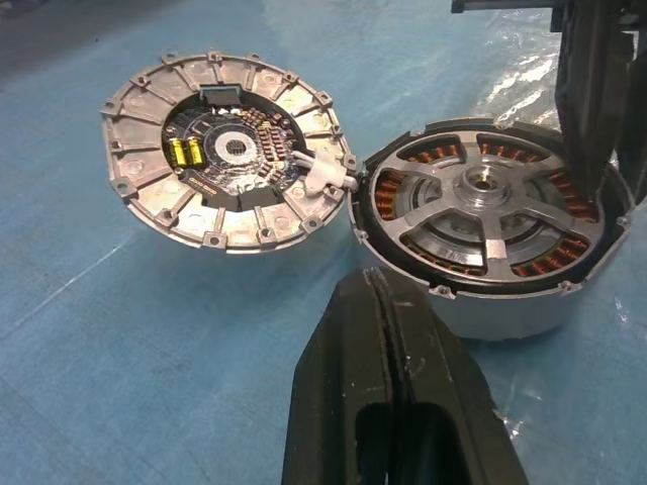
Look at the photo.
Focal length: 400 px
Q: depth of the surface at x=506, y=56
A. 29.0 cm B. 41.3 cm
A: A
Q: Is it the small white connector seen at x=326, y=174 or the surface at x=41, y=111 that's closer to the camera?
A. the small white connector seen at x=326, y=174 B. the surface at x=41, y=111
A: A
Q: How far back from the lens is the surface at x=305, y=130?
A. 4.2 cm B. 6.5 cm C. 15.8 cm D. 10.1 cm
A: C
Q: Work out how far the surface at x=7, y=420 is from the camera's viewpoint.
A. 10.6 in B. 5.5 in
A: B
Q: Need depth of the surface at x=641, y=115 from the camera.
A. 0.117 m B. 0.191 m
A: A
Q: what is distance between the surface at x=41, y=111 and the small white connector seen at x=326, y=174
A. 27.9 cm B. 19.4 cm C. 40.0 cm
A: A
